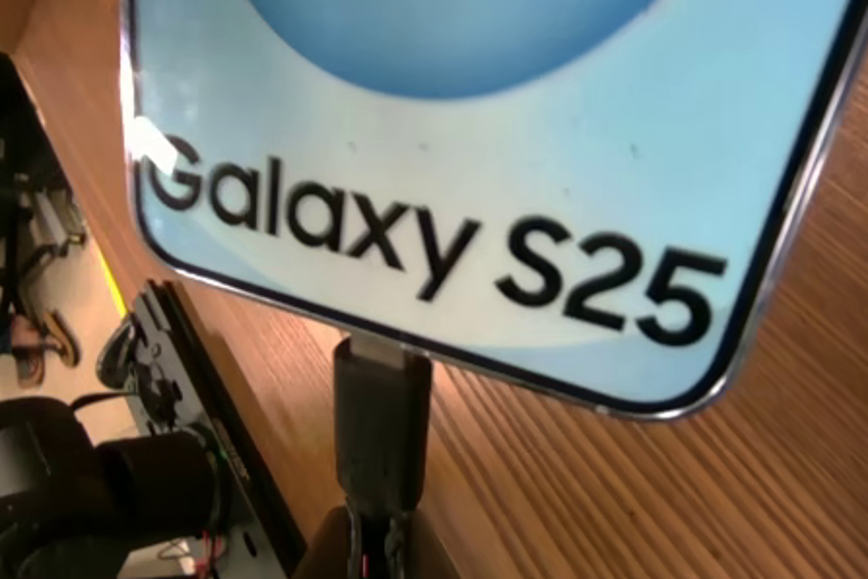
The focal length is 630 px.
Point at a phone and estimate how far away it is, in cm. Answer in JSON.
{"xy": [476, 152], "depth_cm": 5.7}
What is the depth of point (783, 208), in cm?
4.8
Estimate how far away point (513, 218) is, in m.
0.06
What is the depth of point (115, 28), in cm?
52.2
